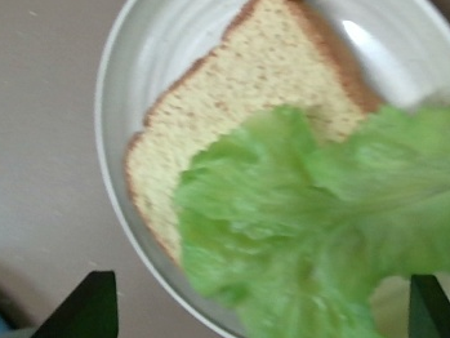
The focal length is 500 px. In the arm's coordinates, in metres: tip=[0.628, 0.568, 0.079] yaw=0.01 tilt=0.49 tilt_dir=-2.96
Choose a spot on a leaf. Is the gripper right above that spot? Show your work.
Leaf: pixel (337, 232)
Spot straight below the gripper: (322, 233)
Offset right in the image ~ 0.007 m
Offset up in the image ~ 0.002 m
Image right, in the arm's axes = (cos(yaw), sin(yaw)) = (cos(0.01), sin(0.01)) = (1.000, 0.010)
Image up, in the arm's axes = (-sin(yaw), cos(yaw)) = (-0.010, 1.000)
Move = offset right * image right + offset up * image up = 0.007 * (1.000, 0.010) + 0.002 * (-0.010, 1.000) = (0.007, 0.002) m
New position = tip + move = (0.628, 0.568) + (0.007, 0.002) = (0.635, 0.570) m
Length of the move = sqrt(0.007**2 + 0.002**2) = 0.007 m
Lined up (within 0.02 m)? 0.007 < 0.02, so yes
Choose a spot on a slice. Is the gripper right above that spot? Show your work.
Slice: pixel (235, 109)
Spot straight below the gripper: (322, 233)
Offset right in the image ~ -0.049 m
Offset up in the image ~ 0.044 m
Image right, in the arm's axes = (cos(yaw), sin(yaw)) = (cos(0.01), sin(0.01)) = (1.000, 0.010)
Image up, in the arm's axes = (-sin(yaw), cos(yaw)) = (-0.010, 1.000)
Move = offset right * image right + offset up * image up = -0.049 * (1.000, 0.010) + 0.044 * (-0.010, 1.000) = (-0.049, 0.044) m
New position = tip + move = (0.628, 0.568) + (-0.049, 0.044) = (0.579, 0.612) m
Length of the move = sqrt((-0.049)**2 + 0.044**2) = 0.066 m
Lined up (within 0.02 m)? 0.066 >= 0.02, so no
